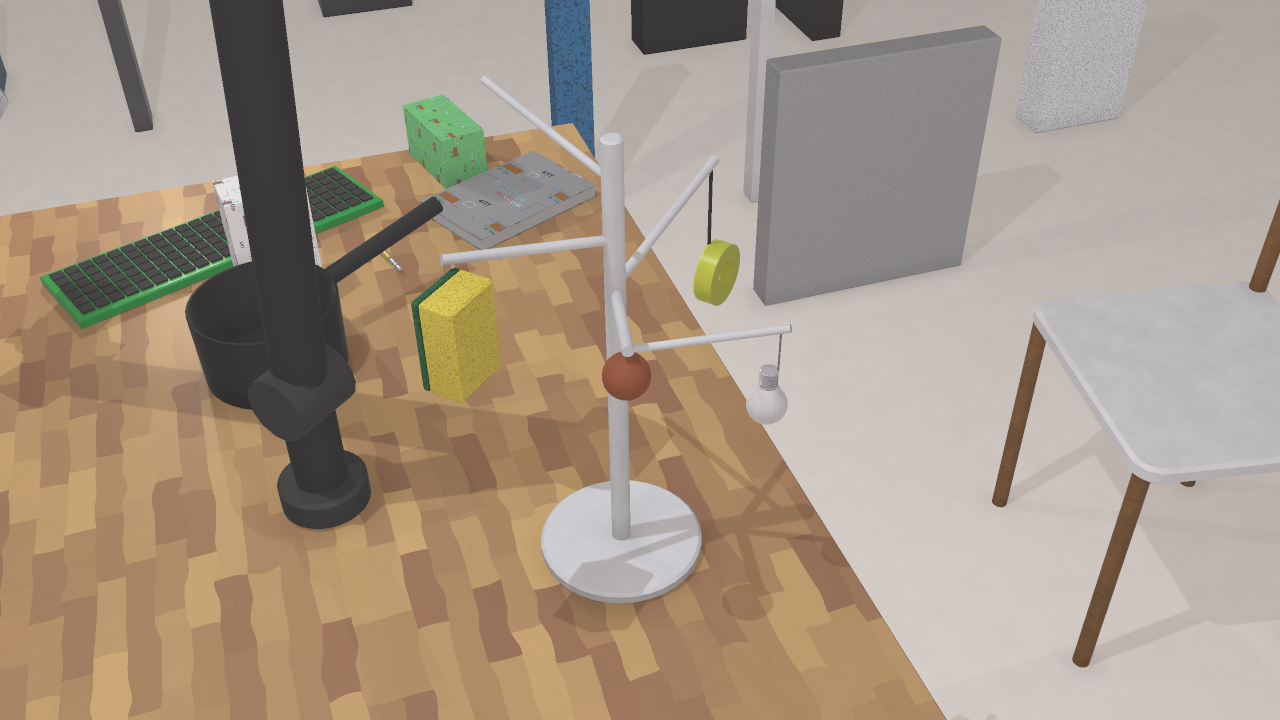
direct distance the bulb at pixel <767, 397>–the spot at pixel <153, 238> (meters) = 0.98
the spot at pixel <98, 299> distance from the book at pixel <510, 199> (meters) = 0.55
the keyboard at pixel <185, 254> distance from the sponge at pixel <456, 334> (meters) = 0.85
